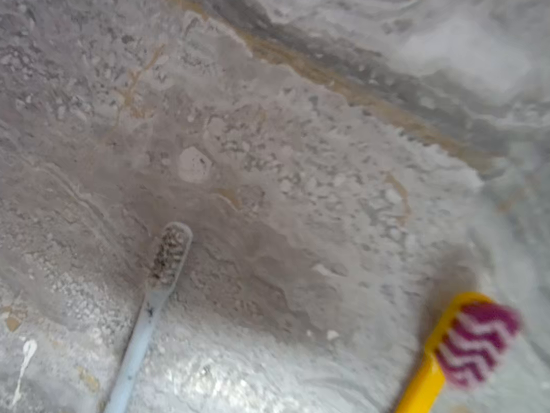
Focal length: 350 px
Question: Please determine how far apart the surface at (115, 328) and the surface at (308, 303) are. Give it in mm.
Answer: 67

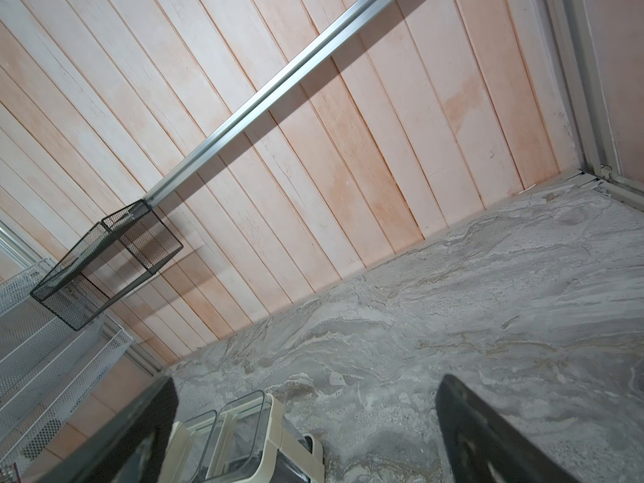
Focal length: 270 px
Question: Please determine how far apart the surface at (240, 381) and the surface at (294, 285) are. Give it in mm.
Answer: 228

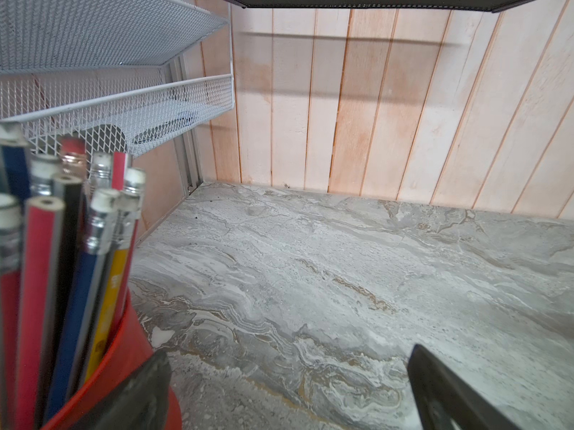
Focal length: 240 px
Question: Please determine how far apart the surface at (350, 135) and the surface at (514, 293) are. Give it in mm.
Answer: 302

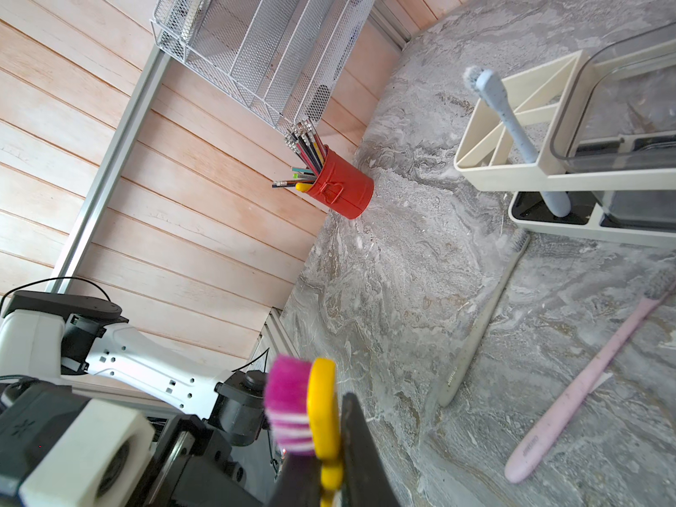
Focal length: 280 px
Question: Please determine how far apart the surface at (117, 229) and the surface at (230, 232) are. Give it in mm.
Answer: 217

